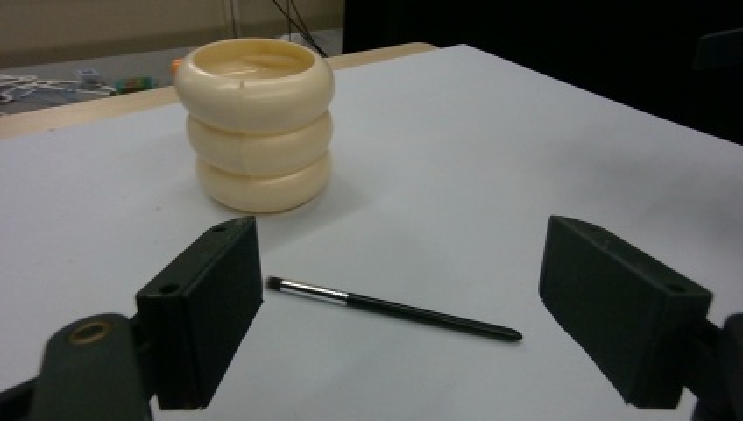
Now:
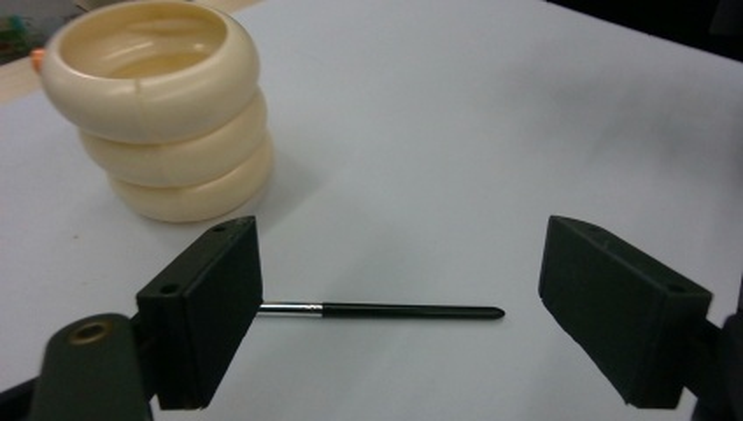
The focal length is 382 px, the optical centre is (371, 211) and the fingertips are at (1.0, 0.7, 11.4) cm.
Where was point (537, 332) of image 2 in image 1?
[552, 357]
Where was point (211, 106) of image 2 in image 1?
[290, 109]
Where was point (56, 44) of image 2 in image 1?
[192, 56]
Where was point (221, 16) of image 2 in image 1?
[312, 53]
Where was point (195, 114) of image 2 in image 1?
[277, 113]
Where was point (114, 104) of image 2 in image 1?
[221, 95]
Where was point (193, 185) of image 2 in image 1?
[262, 177]
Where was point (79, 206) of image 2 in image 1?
[168, 187]
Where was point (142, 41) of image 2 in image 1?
[250, 68]
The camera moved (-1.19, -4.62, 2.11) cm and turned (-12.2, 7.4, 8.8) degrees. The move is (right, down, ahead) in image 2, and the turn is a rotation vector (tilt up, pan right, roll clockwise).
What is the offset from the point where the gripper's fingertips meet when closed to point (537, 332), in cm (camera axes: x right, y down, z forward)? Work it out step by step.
In image 1: (552, 357)
Lens distortion: small
With the camera's turn undone = (552, 357) rotated by (12.2, -7.4, -8.8) degrees = (500, 242)
Disparity in y = 242 - 332 = -90 px
Pixels from centre = 242 - 211 = 31 px
Depth = (focal length * move down - pixels from centre * move ahead) / disparity = (382 * (-4.62) - 31 * 2.11) / (-90) = (-1764.84 - 65.41) / (-90) = -1830.25 / (-90) = 20.3 cm
Right of the camera = (x - centre x) * depth / focal length = (537 - 371) * 20.3 / 382 = 8.8 cm
Down from the camera = (y - centre y) * depth / focal length = (332 - 211) * 20.3 / 382 = 6.4 cm
Offset = (right, down, depth) - fingertips = (8.8, 6.4, 20.3) - (1.0, 0.7, 11.4) = (7.8, 5.7, 8.9) cm
Between the fingers? no
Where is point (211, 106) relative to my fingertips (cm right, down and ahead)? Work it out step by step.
In image 1: (290, 109)
Lens distortion: small
With the camera's turn undone = (290, 109) rotated by (12.2, -7.4, -8.8) degrees = (204, 29)
Disparity in y = 29 - 106 = -77 px
Pixels from centre = 29 - 211 = -182 px
Depth = (focal length * move down - pixels from centre * move ahead) / disparity = (382 * (-4.62) - (-182) * 2.11) / (-77) = (-1764.84 - (-384.02)) / (-77) = -1380.82 / (-77) = 17.9 cm
Right of the camera = (x - centre x) * depth / focal length = (211 - 371) * 17.9 / 382 = -7.5 cm
Down from the camera = (y - centre y) * depth / focal length = (106 - 211) * 17.9 / 382 = -4.9 cm
Offset = (right, down, depth) - fingertips = (-7.5, -4.9, 17.9) - (1.0, 0.7, 11.4) = (-8.5, -5.6, 6.5) cm
Between the fingers? no
